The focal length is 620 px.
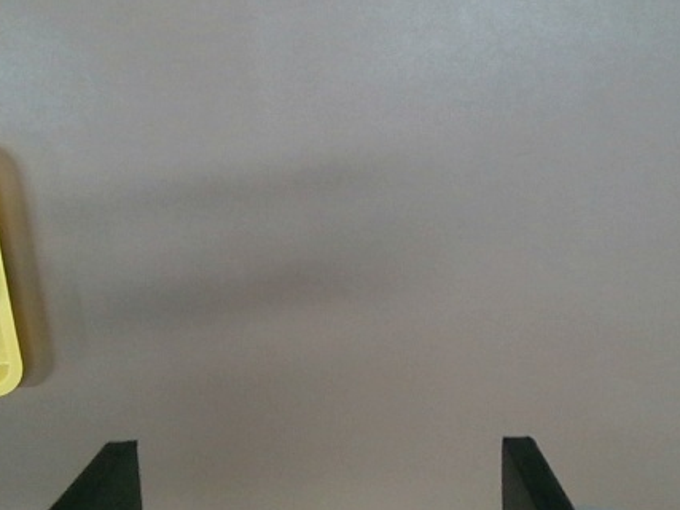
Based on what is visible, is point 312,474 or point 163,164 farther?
point 312,474

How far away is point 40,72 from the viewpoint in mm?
596

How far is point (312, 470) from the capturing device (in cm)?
69.3

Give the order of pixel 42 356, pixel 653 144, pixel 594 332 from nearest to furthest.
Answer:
pixel 653 144
pixel 594 332
pixel 42 356

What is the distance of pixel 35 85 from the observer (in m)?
0.60

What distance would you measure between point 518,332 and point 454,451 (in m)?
0.15

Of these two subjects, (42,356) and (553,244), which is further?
(42,356)

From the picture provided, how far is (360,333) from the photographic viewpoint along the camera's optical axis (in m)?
0.64

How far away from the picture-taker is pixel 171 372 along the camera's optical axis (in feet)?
2.21

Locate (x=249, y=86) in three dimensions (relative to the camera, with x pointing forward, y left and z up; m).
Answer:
(0.584, 0.086, 0.160)

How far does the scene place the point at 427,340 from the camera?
640 millimetres

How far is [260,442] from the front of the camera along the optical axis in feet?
2.26

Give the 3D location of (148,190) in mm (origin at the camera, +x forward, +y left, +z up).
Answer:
(619, 190, 65)

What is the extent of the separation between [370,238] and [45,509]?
0.50 metres

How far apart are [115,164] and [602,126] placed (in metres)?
0.47

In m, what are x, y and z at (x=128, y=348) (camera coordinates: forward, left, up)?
(0.669, 0.225, -0.099)

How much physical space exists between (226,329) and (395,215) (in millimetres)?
213

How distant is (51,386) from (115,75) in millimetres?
345

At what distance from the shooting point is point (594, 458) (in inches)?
26.11

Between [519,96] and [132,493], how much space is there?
1.679 feet

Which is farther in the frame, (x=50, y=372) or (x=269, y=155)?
(x=50, y=372)

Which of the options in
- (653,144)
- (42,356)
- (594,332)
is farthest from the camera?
(42,356)

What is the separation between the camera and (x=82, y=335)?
0.67 metres
